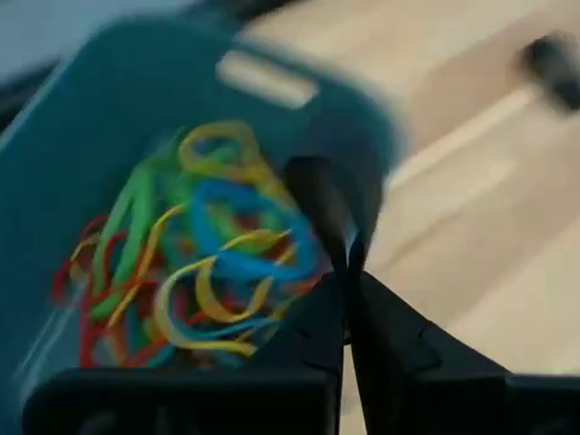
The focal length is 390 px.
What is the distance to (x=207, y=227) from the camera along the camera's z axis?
189 mm

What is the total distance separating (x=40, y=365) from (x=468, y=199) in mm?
256

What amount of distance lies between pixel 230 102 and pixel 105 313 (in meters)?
0.124

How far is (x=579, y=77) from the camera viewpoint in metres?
0.275

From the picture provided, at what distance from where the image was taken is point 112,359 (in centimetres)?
18.5

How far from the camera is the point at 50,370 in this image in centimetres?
18.9

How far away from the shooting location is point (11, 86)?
0.750 feet

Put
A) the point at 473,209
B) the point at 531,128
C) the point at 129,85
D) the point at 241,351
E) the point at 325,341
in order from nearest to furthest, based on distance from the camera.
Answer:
the point at 325,341 < the point at 241,351 < the point at 129,85 < the point at 473,209 < the point at 531,128

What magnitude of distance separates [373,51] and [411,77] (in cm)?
3.3

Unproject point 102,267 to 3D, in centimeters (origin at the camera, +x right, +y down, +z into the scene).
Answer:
(-9.4, 2.5, 19.5)

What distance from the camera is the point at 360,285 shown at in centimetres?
9.4

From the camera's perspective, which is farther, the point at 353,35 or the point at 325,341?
the point at 353,35

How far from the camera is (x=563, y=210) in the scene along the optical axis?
9.96 inches

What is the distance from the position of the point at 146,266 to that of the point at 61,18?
7.65 inches

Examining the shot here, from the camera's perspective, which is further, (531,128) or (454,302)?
(531,128)

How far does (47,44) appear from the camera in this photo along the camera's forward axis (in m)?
0.253

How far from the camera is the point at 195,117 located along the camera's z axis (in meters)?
0.228

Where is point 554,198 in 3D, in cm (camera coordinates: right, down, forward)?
(17.5, -1.2, 25.6)

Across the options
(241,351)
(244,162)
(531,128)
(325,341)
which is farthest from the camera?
(531,128)

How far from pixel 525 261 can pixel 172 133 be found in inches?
9.00

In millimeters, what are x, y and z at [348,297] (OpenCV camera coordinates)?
(13, 18, 88)

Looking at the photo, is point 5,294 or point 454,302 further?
point 454,302

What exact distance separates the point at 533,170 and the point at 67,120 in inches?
10.93
